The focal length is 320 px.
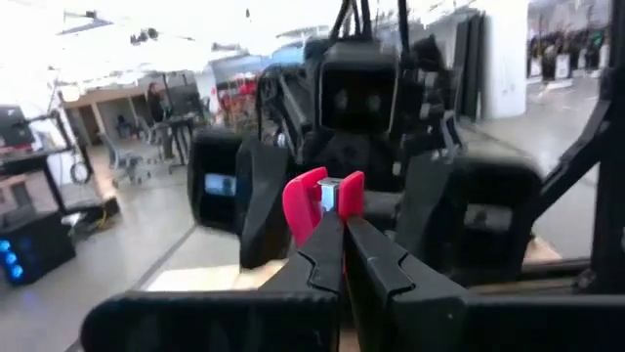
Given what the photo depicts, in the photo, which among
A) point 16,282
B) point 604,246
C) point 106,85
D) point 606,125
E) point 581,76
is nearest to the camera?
point 606,125

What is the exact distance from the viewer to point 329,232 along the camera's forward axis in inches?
3.49

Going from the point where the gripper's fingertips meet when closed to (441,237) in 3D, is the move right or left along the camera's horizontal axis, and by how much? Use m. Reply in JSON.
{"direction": "right", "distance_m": 0.052}

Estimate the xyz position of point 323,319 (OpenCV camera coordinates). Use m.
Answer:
(0.001, 0.016, 0.035)

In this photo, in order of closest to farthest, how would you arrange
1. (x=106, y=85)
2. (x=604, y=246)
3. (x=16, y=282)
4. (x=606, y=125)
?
(x=606, y=125)
(x=604, y=246)
(x=16, y=282)
(x=106, y=85)

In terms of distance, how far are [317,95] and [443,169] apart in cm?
8.6

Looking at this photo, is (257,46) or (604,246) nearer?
(604,246)

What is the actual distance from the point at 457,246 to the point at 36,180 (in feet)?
13.191

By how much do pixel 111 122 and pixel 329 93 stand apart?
4.850 meters

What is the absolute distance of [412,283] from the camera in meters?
0.062

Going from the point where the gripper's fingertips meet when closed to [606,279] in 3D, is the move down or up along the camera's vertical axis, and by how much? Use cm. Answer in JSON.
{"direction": "down", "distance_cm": 11.3}

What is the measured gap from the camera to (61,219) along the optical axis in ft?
9.573

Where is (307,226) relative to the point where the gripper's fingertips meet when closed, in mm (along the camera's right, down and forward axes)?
(-13, -2, 4)

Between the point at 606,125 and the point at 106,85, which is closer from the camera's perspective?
the point at 606,125

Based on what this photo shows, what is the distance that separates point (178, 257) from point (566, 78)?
554.4 cm

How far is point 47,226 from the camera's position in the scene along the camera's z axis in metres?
2.804

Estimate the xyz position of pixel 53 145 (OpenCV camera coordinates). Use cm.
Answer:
(-283.6, -36.2, 339.0)

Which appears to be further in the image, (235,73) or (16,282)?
(235,73)

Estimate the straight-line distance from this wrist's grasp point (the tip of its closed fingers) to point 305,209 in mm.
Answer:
16

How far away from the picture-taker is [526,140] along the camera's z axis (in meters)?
3.452

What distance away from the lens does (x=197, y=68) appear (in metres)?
4.468

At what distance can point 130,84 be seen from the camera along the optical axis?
166.72 inches

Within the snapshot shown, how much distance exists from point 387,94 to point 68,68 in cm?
475.8

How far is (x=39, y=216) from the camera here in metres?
2.802

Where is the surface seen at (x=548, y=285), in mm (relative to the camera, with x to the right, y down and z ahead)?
(344, 156, 460)

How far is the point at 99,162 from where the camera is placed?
403.1cm

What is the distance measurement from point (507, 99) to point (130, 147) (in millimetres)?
5241
